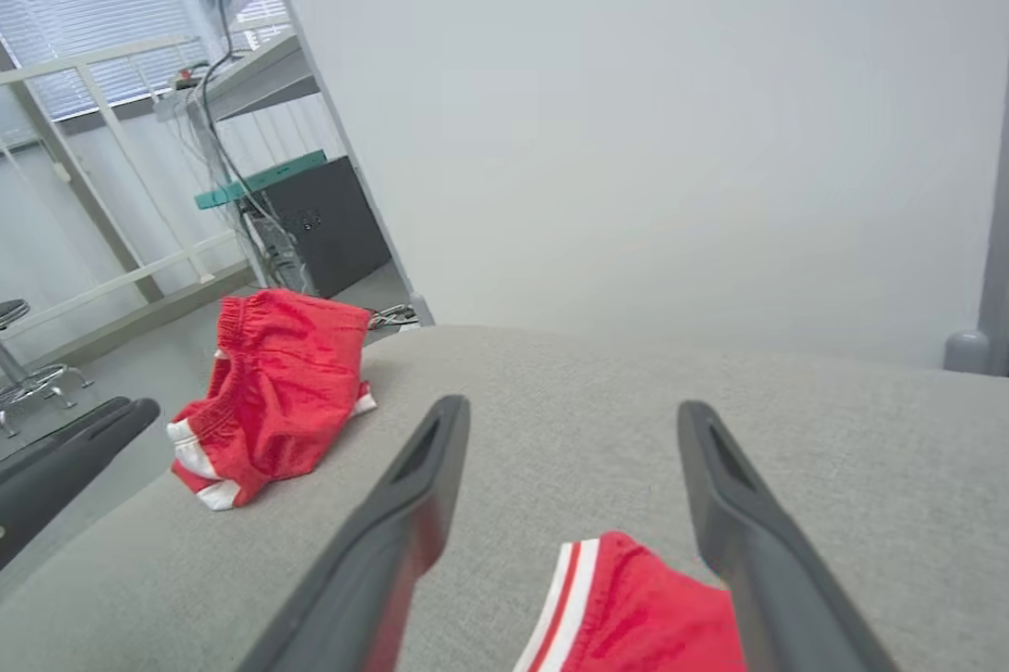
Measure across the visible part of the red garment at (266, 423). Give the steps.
Actual size ≈ 18.2 cm
Endpoints: (231, 506), (321, 300)
Size in pixels = √((321 − 231)² + (506 − 300)²) = 225 px
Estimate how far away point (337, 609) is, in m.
0.064
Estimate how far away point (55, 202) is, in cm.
242.7
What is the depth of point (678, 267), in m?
0.710
